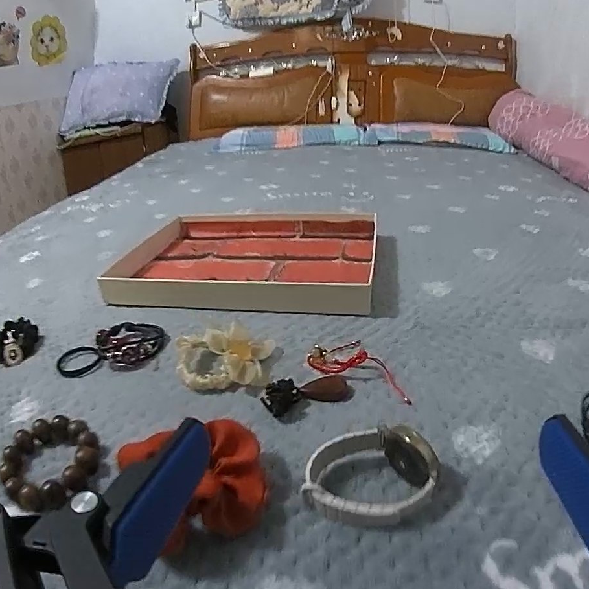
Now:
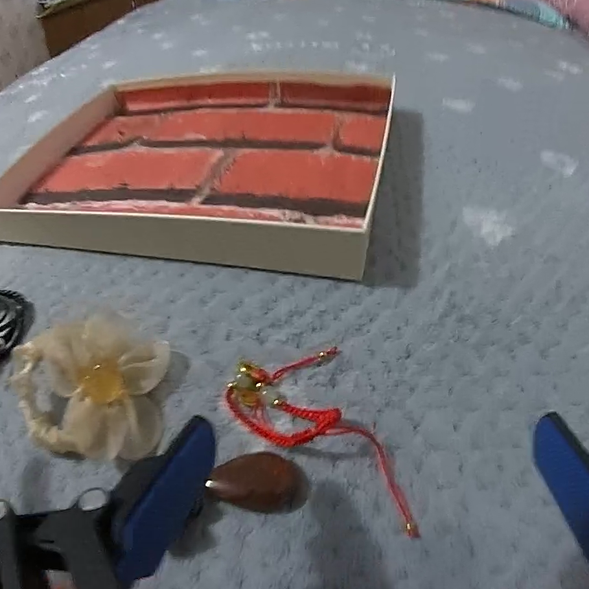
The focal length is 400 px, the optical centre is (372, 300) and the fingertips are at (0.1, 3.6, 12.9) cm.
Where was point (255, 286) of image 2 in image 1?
[313, 321]
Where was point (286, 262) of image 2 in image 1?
[329, 307]
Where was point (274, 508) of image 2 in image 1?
[336, 399]
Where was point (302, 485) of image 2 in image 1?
[350, 390]
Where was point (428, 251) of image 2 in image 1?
[403, 302]
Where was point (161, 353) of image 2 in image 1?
[270, 344]
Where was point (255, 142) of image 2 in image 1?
[293, 257]
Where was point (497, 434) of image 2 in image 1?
[447, 367]
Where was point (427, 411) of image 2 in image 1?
[409, 360]
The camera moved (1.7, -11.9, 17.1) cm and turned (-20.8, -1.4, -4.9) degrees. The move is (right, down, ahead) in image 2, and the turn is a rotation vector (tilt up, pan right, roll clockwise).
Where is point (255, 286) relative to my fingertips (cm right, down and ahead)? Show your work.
Match in image 1: (313, 321)
Lens distortion: small
Without the rotation = (313, 321) rotated by (20.8, 1.4, 4.9) degrees = (325, 167)
Shift in y = 167 − 286 = -119 px
Pixels from centre = 167 − 300 = -133 px
Depth = (focal length × move down − pixels from centre × move ahead) / shift = (400 × (-11.9) − (-133) × 17.1) / (-119) = (-4760 − (-2274.3)) / (-119) = -2485.7 / (-119) = 20.9 cm
Right of the camera ≈ -6.3 cm
Down from the camera ≈ -0.8 cm
From the fingertips = (right, down, depth) − fingertips = (-6.3, -0.8, 20.9) − (0.1, 3.6, 12.9) = (-6.4, -4.4, 8.0) cm
Between the fingers? no
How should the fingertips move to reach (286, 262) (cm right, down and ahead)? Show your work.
Match in image 1: (329, 307)
Lens distortion: small
Without the rotation = (329, 307) rotated by (20.8, 1.4, 4.9) degrees = (343, 153)
Shift in y = 153 − 262 = -109 px
Pixels from centre = 153 − 300 = -147 px
Depth = (focal length × move down − pixels from centre × move ahead) / shift = (400 × (-11.9) − (-147) × 17.1) / (-109) = (-4760 − (-2513.7)) / (-109) = -2246.3 / (-109) = 20.6 cm
Right of the camera = (x − centre x) × depth / focal length = (286 − 372) × 20.6 / 400 = -4.4 cm
Down from the camera = (y − centre y) × depth / focal length = (262 − 300) × 20.6 / 400 = -2.0 cm
From the fingertips = (right, down, depth) − fingertips = (-4.4, -2.0, 20.6) − (0.1, 3.6, 12.9) = (-4.5, -5.6, 7.7) cm
Between the fingers? no
